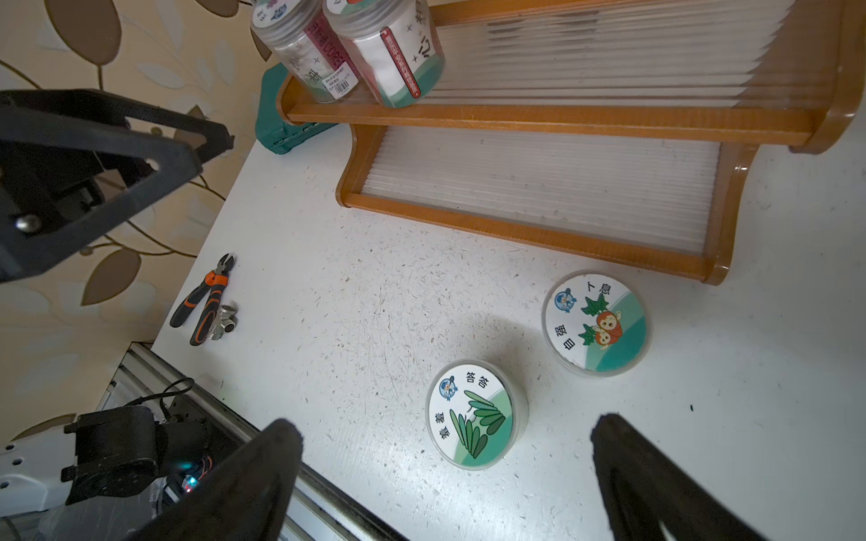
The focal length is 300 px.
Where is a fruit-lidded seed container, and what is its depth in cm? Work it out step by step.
Pixel: (386, 30)
Edges: (351, 57), (435, 31)
Span in pixels = √((435 − 351)² + (57 − 31)²) = 88 px
Real span ≈ 7.8 cm
Depth = focal length × real span ÷ span in pixels = 300 × 7.8 ÷ 88 = 26.6 cm
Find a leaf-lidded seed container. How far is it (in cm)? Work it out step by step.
Pixel: (476, 402)
Edges: (437, 448), (508, 376)
Span in pixels = √((508 − 437)² + (448 − 376)²) = 101 px
Real span ≈ 8.5 cm
Depth = focal length × real span ÷ span in pixels = 300 × 8.5 ÷ 101 = 25.2 cm
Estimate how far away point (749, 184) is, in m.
0.314
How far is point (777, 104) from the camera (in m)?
0.193
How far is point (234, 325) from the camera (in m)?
0.521
